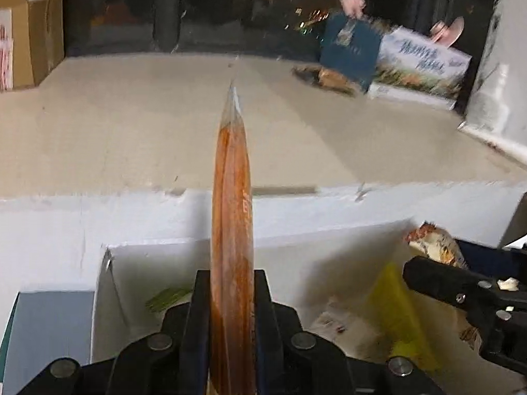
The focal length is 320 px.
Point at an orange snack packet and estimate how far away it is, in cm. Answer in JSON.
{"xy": [231, 389], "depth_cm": 8.3}
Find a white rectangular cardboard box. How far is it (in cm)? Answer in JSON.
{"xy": [309, 269], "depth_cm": 28.1}
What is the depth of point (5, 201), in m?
0.230
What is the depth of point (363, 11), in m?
0.685
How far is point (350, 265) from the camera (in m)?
0.294
